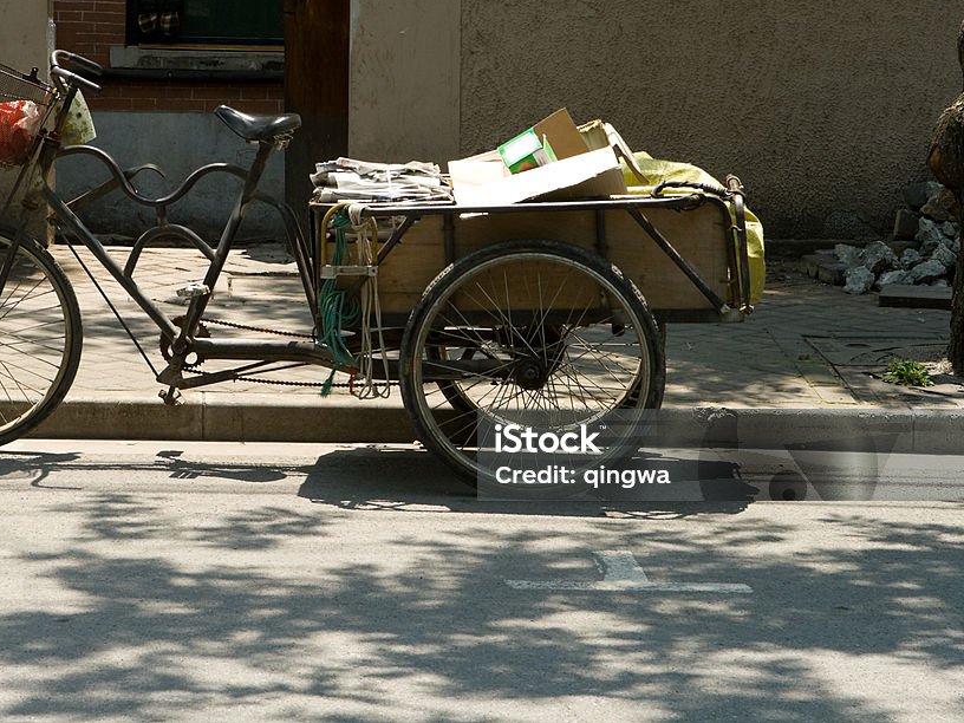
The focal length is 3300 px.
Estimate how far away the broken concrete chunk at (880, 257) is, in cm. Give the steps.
Endpoints: (860, 256), (896, 256)
True size ≈ 22.0 cm
Size in pixels = 896 − 860 = 36 px
Distance from the camera = focal length × true size / size in pixels = 3300 × 22.0 / 36 = 2016.7 cm
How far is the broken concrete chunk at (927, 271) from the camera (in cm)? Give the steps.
Endpoints: (912, 279), (946, 268)
True size ≈ 21.5 cm
Size in pixels = √((946 − 912)² + (279 − 268)²) = 36 px
Distance from the camera = focal length × true size / size in pixels = 3300 × 21.5 / 36 = 1970.8 cm
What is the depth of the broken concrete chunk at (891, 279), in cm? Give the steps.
Endpoints: (876, 281), (912, 277)
True size ≈ 21.8 cm
Size in pixels = √((912 − 876)² + (281 − 277)²) = 36 px
Distance from the camera = focal length × true size / size in pixels = 3300 × 21.8 / 36 = 1998.3 cm
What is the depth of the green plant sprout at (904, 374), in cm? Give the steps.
Endpoints: (881, 372), (933, 383)
True size ≈ 23.7 cm
Size in pixels = √((933 − 881)² + (383 − 372)²) = 53 px
Distance from the camera = focal length × true size / size in pixels = 3300 × 23.7 / 53 = 1475.7 cm
